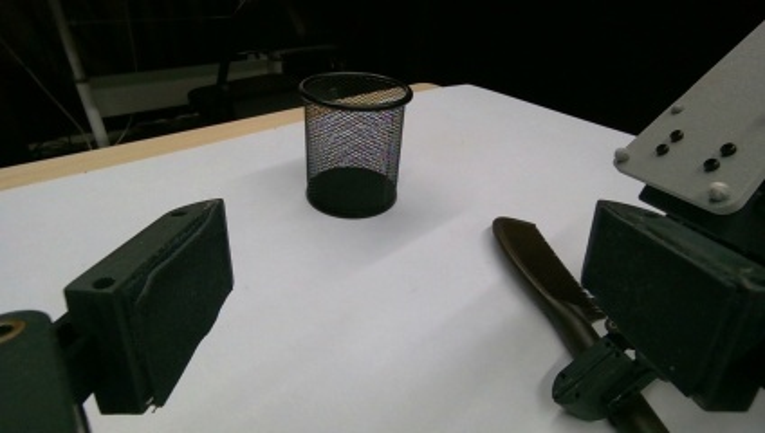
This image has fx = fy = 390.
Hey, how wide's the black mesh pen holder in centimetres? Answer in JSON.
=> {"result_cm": 8}
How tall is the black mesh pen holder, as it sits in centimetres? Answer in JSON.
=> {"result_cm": 10}
